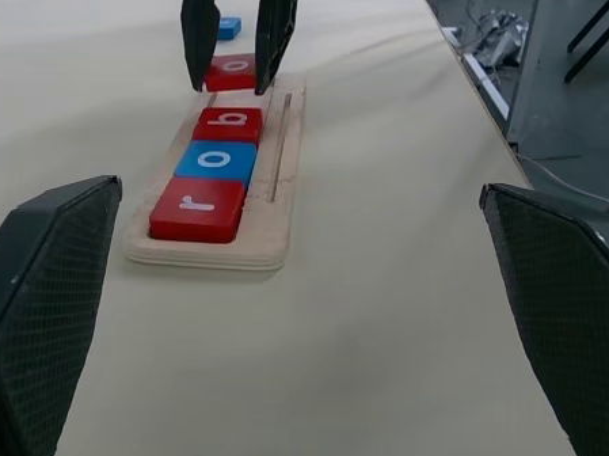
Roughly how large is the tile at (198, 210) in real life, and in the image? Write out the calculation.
Physical size ≈ 3.1 cm
Edges: (155, 207), (241, 213)
Apparent size = √((241 − 155)² + (213 − 207)²) = 86 px
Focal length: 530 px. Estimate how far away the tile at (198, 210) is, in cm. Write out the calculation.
Depth = focal length × physical size / apparent size = 530 × 3.1 / 86 = 19.1 cm
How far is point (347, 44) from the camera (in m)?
0.387
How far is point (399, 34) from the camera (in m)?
0.402
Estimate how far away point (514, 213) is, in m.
0.091
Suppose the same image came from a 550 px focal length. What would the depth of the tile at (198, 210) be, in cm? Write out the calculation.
Depth = focal length × physical size / apparent size = 550 × 3.1 / 86 = 19.8 cm
